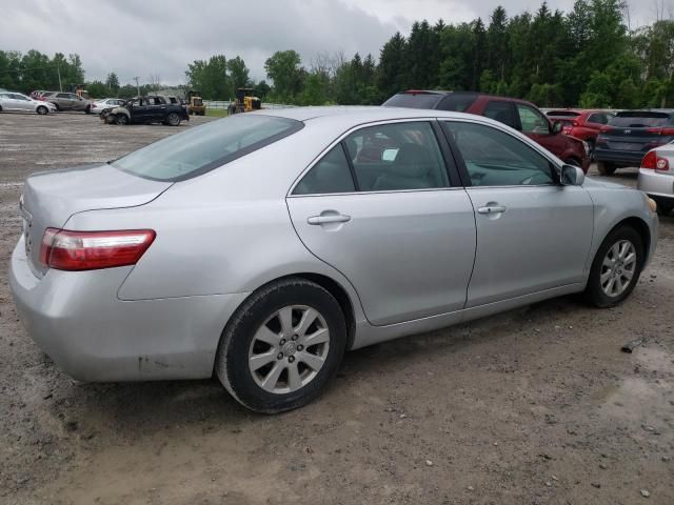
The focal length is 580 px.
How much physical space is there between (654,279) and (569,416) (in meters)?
3.06

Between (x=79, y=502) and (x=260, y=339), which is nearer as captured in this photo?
(x=79, y=502)

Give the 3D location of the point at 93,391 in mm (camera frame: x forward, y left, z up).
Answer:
(3150, 1334, -764)

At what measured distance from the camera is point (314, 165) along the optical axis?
2.98 metres

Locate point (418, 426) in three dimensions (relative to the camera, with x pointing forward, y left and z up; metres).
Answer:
(2.89, -0.41, -0.88)

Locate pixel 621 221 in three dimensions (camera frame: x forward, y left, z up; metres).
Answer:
(4.43, -2.19, 0.24)

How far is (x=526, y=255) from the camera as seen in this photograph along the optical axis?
148 inches

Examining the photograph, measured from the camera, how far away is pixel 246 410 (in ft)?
9.86

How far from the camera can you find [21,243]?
3033 mm

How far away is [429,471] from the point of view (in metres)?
2.54

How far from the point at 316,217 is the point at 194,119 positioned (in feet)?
152

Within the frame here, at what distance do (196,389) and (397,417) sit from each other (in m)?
1.13

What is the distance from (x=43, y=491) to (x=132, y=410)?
26.7 inches

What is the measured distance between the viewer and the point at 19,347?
11.9 ft

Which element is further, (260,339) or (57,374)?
(57,374)

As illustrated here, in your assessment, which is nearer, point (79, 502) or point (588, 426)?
point (79, 502)

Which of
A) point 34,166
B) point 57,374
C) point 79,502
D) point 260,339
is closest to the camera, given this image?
point 79,502

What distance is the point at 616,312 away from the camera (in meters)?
4.52

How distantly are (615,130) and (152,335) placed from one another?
12.3m

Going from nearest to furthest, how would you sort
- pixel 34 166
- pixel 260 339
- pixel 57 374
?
pixel 260 339, pixel 57 374, pixel 34 166

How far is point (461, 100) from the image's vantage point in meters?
8.48

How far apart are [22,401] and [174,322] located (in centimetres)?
114

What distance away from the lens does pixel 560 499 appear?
2400 mm
